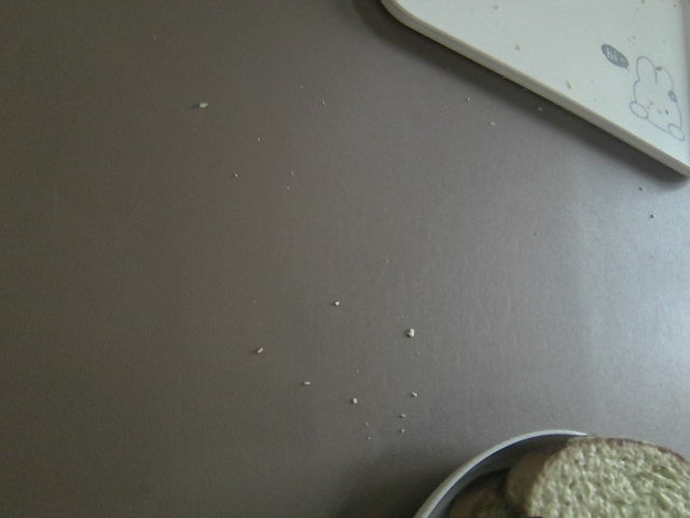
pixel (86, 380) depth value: 7.1 inches
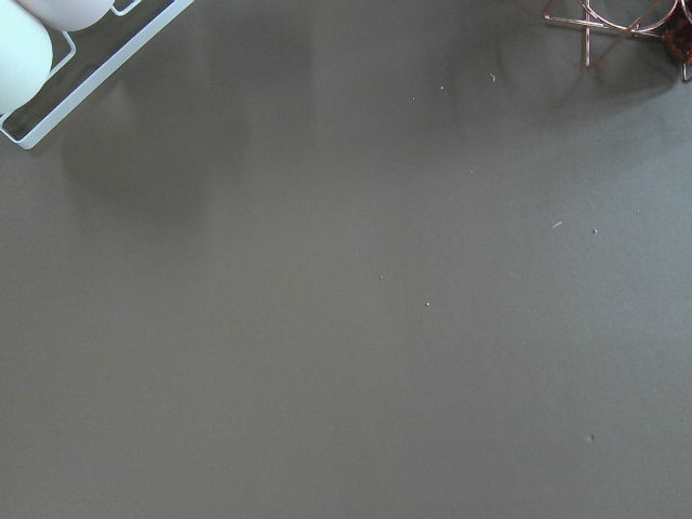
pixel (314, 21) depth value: 16.8 inches
